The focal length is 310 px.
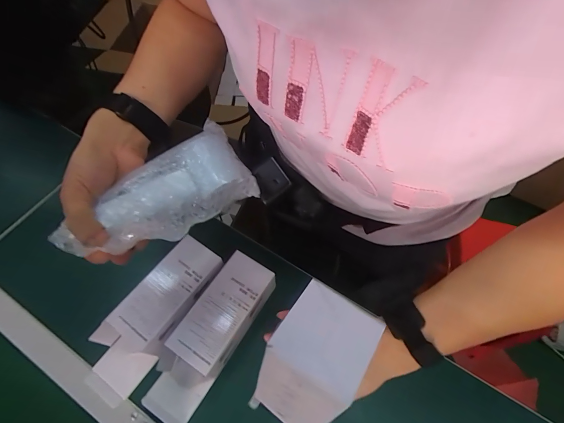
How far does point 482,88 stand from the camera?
0.141 meters

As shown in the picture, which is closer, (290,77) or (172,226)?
(290,77)

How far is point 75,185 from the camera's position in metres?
0.269

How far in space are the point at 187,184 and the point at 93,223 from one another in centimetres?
8.8

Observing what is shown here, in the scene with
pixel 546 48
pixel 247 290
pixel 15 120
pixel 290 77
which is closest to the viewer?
pixel 546 48

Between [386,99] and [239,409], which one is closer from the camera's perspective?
[386,99]

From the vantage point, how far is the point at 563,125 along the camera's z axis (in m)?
0.142

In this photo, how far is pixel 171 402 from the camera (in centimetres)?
42.8

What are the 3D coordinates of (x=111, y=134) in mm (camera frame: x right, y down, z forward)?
(-168, -76, 306)

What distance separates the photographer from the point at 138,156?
1.059 ft

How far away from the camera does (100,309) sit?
834 mm

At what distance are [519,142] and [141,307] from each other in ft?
1.474

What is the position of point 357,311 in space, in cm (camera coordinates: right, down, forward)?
(6.3, 8.5, 26.2)

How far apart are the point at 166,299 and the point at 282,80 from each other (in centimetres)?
35.4

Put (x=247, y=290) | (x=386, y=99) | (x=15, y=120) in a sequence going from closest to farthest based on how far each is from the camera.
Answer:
(x=386, y=99)
(x=247, y=290)
(x=15, y=120)

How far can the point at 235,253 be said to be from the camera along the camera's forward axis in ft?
1.562

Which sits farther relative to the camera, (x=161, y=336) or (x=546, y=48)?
(x=161, y=336)

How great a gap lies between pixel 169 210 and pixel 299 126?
15.6 centimetres

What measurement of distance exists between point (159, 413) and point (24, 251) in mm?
401

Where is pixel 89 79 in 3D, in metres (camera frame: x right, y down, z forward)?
(-0.806, -0.550, 1.301)

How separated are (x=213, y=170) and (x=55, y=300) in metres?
0.644

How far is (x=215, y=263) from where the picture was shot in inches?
18.46

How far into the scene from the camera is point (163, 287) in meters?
0.445
